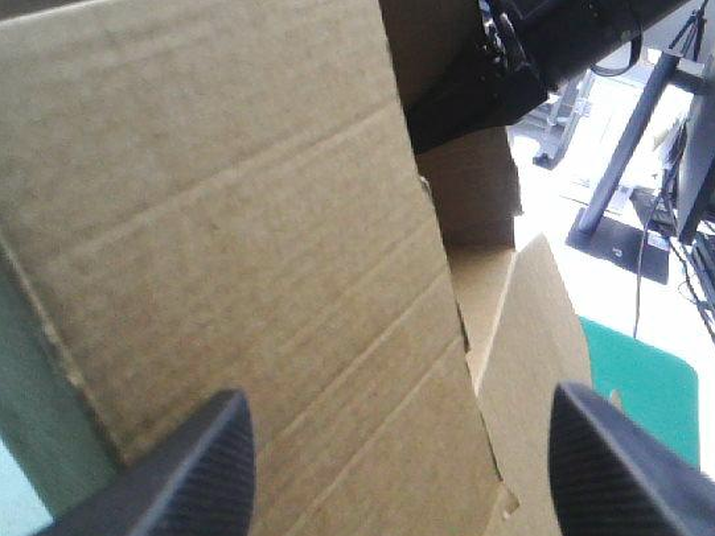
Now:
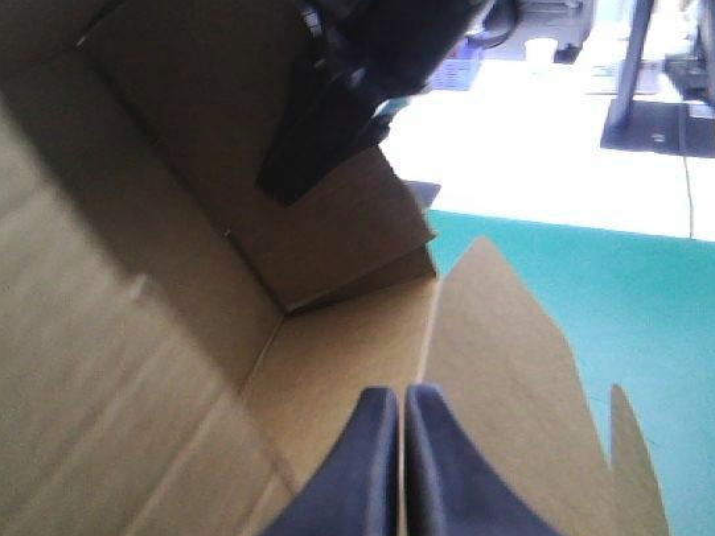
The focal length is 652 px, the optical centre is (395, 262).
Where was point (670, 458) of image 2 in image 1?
hidden
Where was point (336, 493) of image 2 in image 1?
on the gripper
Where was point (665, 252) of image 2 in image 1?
[614, 344]
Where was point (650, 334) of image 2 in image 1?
hidden
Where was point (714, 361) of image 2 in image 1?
hidden
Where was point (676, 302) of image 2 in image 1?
[616, 388]
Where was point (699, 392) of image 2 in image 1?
hidden
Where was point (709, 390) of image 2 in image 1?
hidden
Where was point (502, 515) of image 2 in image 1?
on the gripper
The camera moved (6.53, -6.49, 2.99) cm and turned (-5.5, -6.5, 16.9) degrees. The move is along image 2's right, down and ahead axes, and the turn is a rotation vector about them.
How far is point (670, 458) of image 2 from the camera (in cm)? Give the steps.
Same point in image 1: hidden, so can't triangulate
Estimated depth: about 58.2 cm
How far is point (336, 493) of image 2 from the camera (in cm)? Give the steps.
Same point in image 1: it moves with the camera, so can't triangulate
Estimated depth: about 8.1 cm
